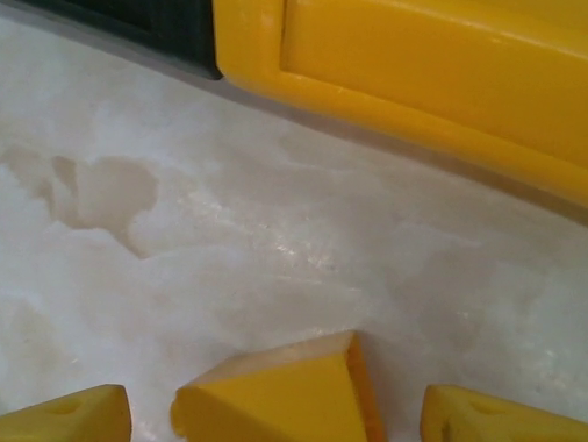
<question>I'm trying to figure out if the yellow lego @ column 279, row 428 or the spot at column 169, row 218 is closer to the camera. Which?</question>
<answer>The yellow lego @ column 279, row 428.</answer>
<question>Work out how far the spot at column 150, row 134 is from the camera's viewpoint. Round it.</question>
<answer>Approx. 14 centimetres.</answer>
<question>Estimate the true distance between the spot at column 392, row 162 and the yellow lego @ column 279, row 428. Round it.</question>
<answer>Approx. 7 centimetres.</answer>
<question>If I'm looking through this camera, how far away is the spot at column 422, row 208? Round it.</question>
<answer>Approx. 12 centimetres.</answer>
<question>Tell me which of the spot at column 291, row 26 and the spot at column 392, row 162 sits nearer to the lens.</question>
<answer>The spot at column 291, row 26.</answer>
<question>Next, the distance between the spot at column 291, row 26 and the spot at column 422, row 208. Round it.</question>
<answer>Approx. 6 centimetres.</answer>
